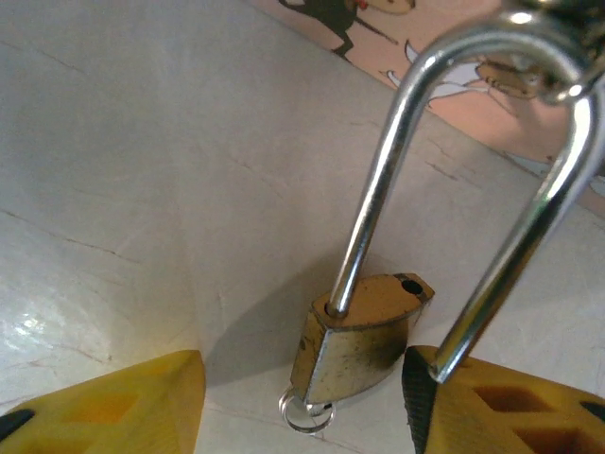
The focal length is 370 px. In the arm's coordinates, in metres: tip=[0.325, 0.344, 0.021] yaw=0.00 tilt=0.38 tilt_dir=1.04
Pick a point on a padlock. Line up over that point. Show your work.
Padlock: at (364, 345)
Spot straight below the gripper: (304, 368)
Offset right in the picture ≈ 0.011 m
Offset up in the picture ≈ 0.010 m
Picture right, in the arm's axes = (cos(yaw), sin(yaw)) = (cos(0.00), sin(0.00)) = (1.000, 0.000)
Picture up, in the arm's axes = (-sin(yaw), cos(yaw)) = (0.000, 1.000)
Move = offset right × picture right + offset up × picture up = 0.011 × (1.000, 0.000) + 0.010 × (0.000, 1.000) = (0.011, 0.010) m
Target = tip + move = (0.325, 0.344) + (0.011, 0.010) = (0.336, 0.354) m
Distance to move = √(0.011² + 0.010²) = 0.015 m
Already lined up (within 0.02 m)? 0.015 < 0.02, so yes
